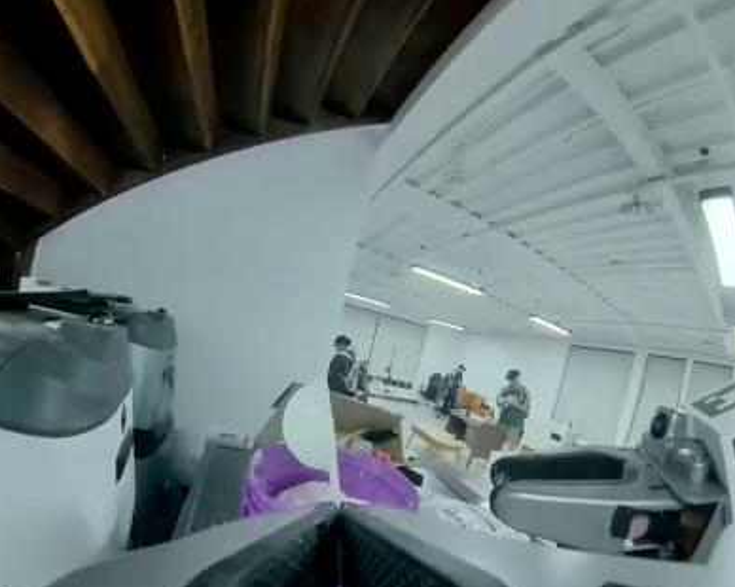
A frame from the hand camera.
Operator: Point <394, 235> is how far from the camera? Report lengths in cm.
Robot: 360.0 cm
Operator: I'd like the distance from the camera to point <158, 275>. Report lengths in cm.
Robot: 119.5 cm
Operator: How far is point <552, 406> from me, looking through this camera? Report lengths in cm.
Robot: 475.6 cm
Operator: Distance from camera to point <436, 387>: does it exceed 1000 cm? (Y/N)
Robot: N
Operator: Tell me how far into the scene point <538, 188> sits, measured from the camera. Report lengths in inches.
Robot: 81.7 in
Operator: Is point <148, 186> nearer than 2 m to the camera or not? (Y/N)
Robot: Y
